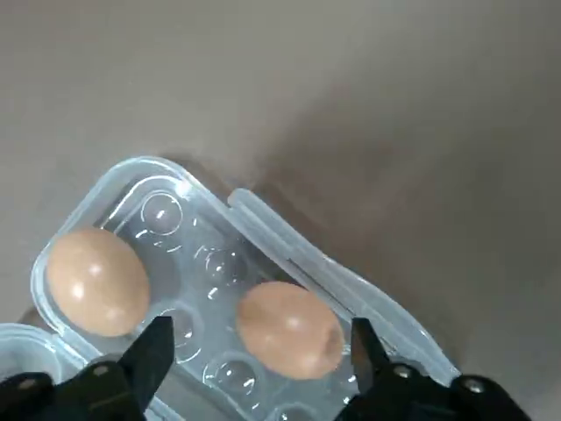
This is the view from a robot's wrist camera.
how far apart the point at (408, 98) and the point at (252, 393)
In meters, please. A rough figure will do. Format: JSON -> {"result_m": 0.19}
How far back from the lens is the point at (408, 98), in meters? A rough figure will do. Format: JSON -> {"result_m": 0.19}
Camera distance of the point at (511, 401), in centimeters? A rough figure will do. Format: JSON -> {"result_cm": 9}
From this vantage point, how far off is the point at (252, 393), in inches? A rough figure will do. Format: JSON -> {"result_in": 8}
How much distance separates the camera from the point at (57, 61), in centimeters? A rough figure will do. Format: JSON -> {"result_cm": 18}
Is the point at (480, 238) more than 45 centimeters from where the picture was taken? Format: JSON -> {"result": false}
